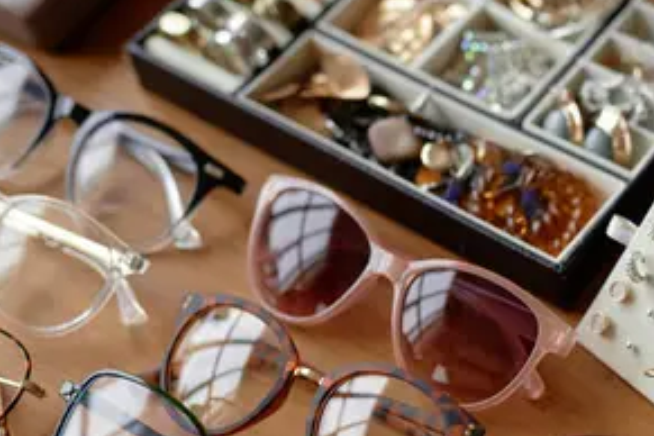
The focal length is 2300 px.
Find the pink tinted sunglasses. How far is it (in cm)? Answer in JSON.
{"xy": [428, 297], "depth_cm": 84.7}
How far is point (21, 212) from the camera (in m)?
0.90
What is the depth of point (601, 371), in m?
0.85
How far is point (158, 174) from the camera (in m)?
0.91
